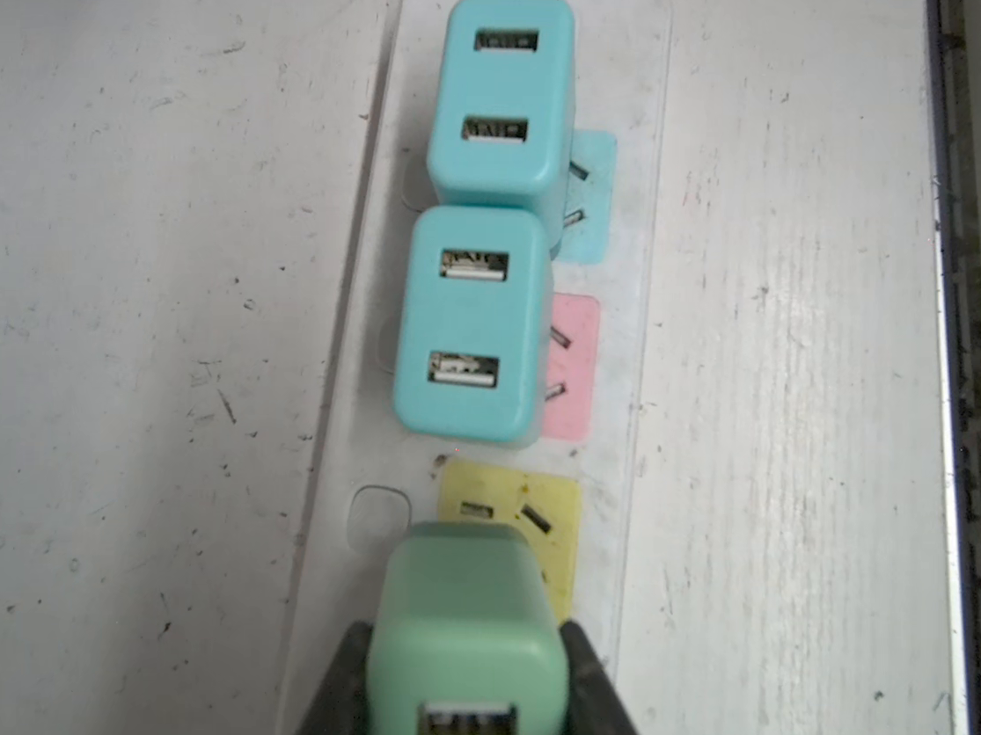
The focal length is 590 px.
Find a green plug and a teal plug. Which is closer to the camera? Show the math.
Green plug: pixel (469, 654), depth ≈ 7.4 cm
Teal plug: pixel (480, 276), depth ≈ 11.1 cm
Comparison: 7.4 < 11.1
Answer: green plug
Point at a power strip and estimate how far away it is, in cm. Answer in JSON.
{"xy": [381, 463], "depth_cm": 14.4}
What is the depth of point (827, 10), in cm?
18.6
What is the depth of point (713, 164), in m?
0.18
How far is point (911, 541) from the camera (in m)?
0.16
